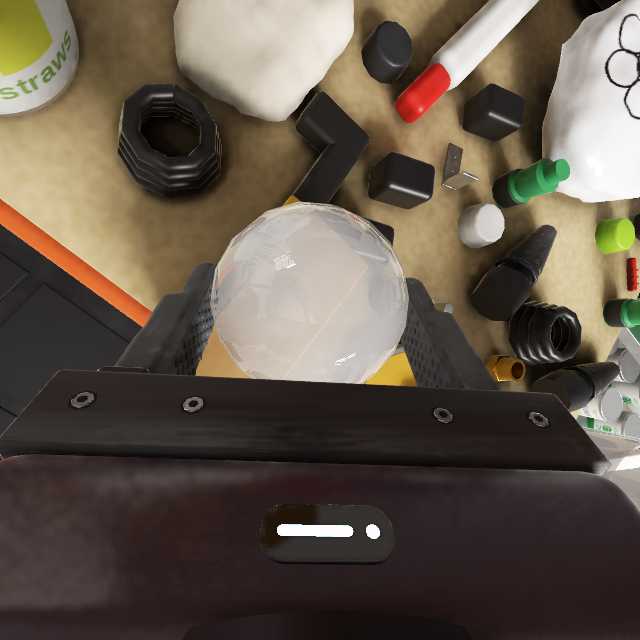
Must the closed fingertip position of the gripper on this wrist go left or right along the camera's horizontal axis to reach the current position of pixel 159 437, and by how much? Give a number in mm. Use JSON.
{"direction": "left", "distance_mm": 24}

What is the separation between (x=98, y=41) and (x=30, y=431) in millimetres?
269

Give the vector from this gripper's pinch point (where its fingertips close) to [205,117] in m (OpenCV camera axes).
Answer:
(-0.064, -0.107, 0.049)

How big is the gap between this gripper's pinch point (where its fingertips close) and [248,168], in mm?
144

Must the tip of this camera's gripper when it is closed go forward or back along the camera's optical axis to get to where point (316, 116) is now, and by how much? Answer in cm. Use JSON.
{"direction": "forward", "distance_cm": 9.1}

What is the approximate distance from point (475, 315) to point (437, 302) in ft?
0.15

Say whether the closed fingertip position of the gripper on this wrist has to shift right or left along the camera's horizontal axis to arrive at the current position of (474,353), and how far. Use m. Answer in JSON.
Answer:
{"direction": "right", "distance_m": 0.055}

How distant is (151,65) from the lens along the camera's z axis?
0.23 metres

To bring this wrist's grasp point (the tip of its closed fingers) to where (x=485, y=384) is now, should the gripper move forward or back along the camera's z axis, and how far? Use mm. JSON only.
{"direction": "back", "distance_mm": 61}

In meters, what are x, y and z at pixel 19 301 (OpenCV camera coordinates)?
(-0.407, -0.025, 0.481)

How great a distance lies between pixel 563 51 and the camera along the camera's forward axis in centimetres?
31.4

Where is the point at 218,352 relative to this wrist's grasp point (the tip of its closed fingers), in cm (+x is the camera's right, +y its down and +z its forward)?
(-4.6, 3.0, 1.5)

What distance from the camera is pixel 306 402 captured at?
73mm

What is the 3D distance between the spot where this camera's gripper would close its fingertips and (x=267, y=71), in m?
0.15

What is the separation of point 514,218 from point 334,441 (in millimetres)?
369

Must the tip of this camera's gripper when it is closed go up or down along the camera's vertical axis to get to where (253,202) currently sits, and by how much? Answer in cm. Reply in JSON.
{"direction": "up", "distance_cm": 7.2}

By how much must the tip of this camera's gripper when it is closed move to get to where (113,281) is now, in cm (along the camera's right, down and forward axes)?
(-12.7, -1.1, 6.4)

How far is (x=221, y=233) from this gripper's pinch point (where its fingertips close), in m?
0.12

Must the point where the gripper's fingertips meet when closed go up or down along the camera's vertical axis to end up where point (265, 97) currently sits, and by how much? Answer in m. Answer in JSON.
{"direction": "up", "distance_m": 0.128}

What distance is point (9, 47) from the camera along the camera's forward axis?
0.549 feet
